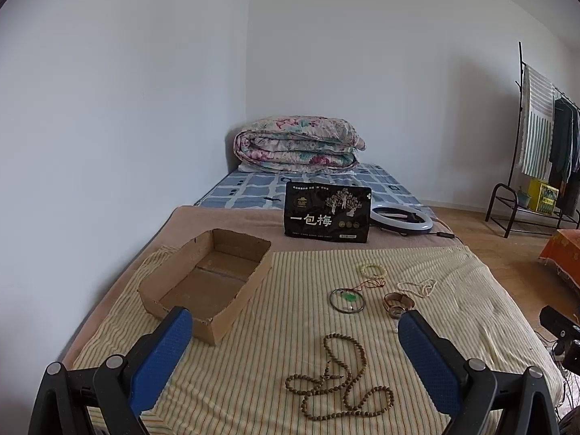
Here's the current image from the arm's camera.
Which way along the image's horizontal axis does the black snack bag at x=331, y=213 need to go to meet the cardboard box at x=214, y=275? Reply with left or right. left
Does the width of the black snack bag at x=331, y=213 exceed 0.2 m? (yes/no) no
Toward which side of the frame must the striped cloth at x=225, y=398 be moved to get to the black snack bag at x=331, y=213? Say left or right. right
Destination is the cardboard box at x=214, y=275. Moving the striped cloth at x=225, y=398 there: closer to the camera or farther from the camera? farther
compared to the black snack bag at x=331, y=213, is the striped cloth at x=225, y=398 farther from or closer to the camera? closer
If the robot picked up the striped cloth at x=225, y=398 and carried it over to the cardboard box at x=214, y=275, would it move up or down in the image? up
The black snack bag at x=331, y=213 remains still. In the picture, must the striped cloth at x=225, y=398 travel down or up to get to it? up
